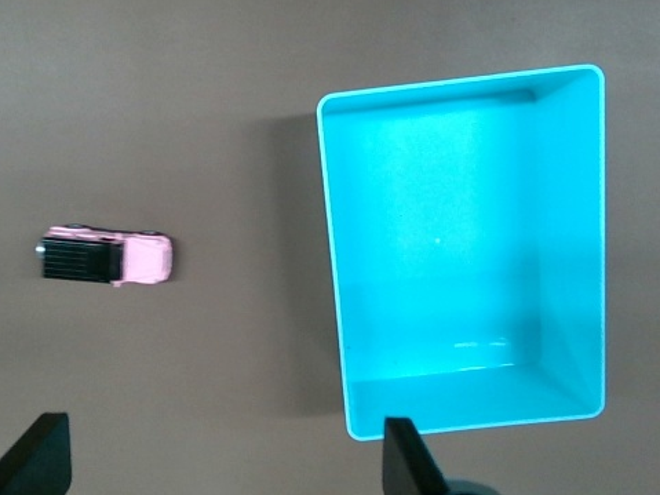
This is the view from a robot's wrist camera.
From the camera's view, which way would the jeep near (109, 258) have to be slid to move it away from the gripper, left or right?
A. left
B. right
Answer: A.
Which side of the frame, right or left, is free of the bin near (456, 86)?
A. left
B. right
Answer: A.
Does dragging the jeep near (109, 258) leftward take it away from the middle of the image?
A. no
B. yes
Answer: B.
